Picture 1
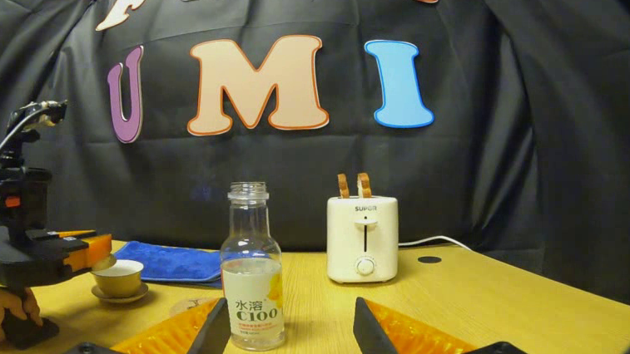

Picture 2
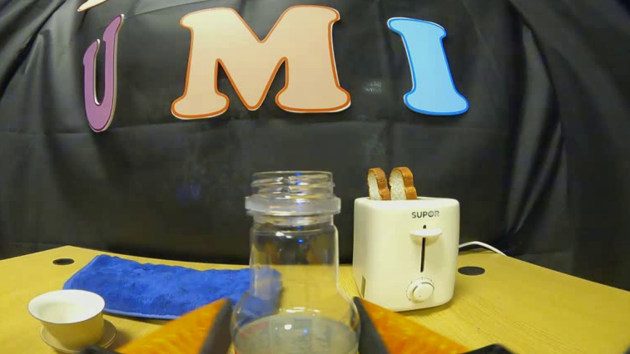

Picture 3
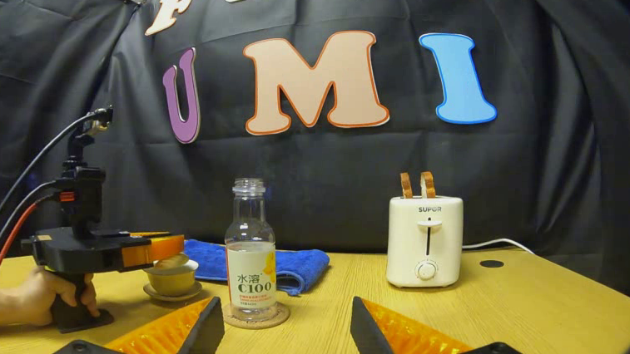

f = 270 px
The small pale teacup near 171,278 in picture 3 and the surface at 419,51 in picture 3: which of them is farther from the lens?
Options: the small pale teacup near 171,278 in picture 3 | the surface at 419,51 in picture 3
the surface at 419,51 in picture 3

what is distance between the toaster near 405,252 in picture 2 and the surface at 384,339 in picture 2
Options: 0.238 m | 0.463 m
0.238 m

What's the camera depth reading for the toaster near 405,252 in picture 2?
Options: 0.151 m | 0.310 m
0.310 m

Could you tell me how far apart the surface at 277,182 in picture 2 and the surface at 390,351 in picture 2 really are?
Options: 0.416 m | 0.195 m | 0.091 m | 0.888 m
0.091 m

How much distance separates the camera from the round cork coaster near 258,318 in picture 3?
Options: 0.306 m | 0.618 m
0.306 m

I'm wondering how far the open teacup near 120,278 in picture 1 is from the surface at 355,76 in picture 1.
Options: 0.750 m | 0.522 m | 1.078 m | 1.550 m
0.750 m

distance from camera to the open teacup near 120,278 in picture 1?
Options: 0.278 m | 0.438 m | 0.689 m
0.278 m

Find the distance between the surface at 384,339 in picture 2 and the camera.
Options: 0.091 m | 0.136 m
0.091 m

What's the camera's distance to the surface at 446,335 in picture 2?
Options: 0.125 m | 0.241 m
0.241 m

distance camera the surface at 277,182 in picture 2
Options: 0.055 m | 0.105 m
0.105 m

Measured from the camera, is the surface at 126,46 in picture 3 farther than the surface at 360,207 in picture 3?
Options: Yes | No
Yes

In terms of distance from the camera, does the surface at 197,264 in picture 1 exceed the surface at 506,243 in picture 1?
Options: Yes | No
No

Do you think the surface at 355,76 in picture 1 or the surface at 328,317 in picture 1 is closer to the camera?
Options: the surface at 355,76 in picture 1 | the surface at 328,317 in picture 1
the surface at 328,317 in picture 1

